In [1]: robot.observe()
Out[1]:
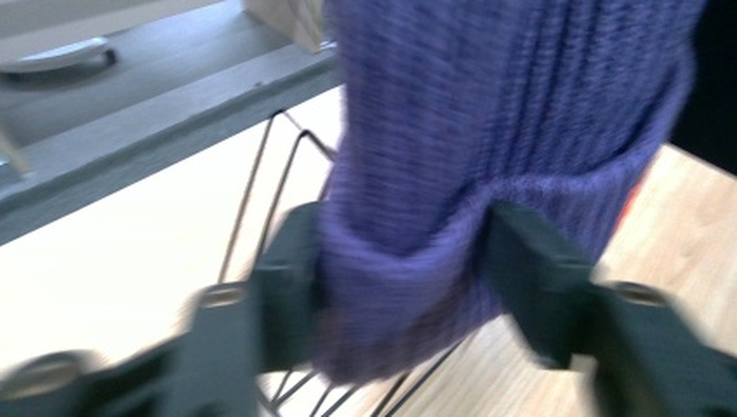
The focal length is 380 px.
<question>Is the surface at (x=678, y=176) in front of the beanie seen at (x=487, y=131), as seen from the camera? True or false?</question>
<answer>False</answer>
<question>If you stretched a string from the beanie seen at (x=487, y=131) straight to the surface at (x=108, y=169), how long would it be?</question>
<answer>56.2 in</answer>
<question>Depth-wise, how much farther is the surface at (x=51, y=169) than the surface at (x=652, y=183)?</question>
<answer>28.3 in</answer>
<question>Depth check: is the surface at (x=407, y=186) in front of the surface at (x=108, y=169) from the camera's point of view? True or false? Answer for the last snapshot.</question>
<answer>True</answer>
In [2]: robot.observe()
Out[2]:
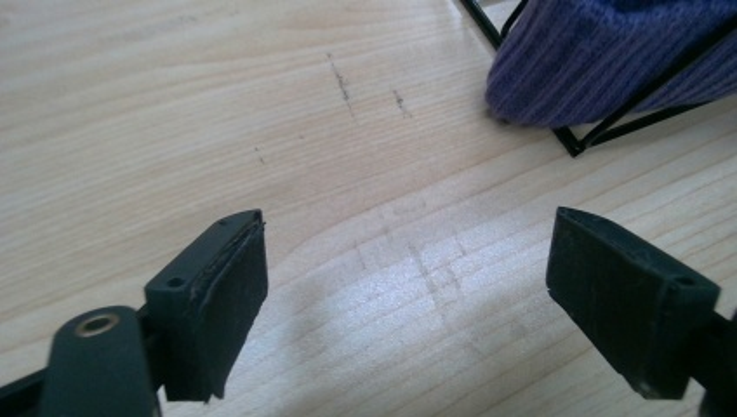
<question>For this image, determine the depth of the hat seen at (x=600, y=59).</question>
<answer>4.6 in</answer>
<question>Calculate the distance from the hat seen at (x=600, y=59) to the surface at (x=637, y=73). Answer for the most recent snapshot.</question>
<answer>0.7 in</answer>
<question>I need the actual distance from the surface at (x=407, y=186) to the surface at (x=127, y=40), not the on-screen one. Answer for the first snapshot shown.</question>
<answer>80.5 in</answer>
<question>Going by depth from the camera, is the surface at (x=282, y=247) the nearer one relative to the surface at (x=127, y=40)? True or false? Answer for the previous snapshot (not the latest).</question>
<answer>True</answer>
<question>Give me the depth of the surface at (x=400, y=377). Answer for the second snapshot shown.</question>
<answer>4.9 in</answer>
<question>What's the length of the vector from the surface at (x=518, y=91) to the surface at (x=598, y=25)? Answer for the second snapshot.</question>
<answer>1.3 in</answer>
